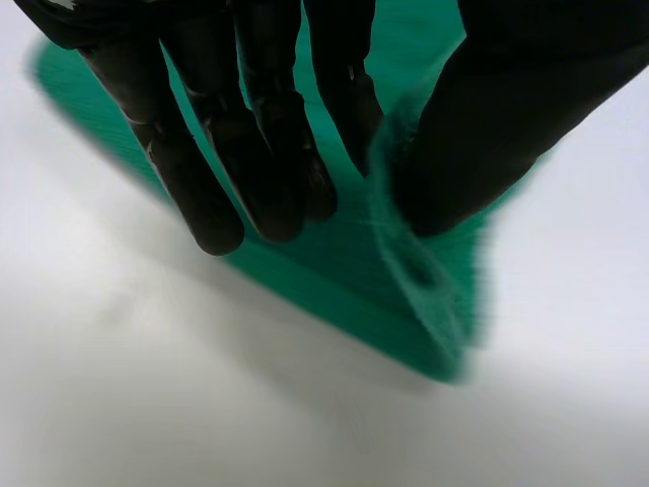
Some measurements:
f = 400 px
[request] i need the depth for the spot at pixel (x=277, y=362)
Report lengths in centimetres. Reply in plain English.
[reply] The spot at pixel (x=277, y=362) appears at a camera distance of 19.4 centimetres.
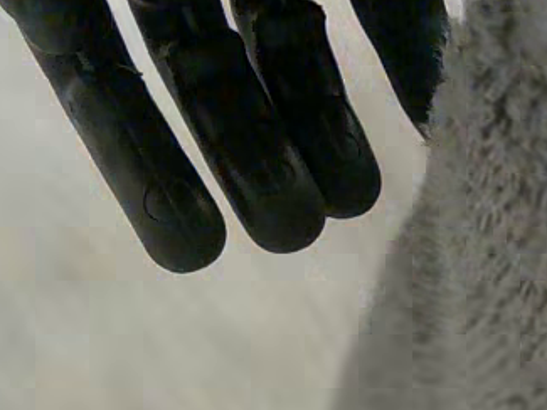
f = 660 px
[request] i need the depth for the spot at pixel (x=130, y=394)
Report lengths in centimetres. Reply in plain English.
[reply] The spot at pixel (x=130, y=394) appears at a camera distance of 55.3 centimetres.
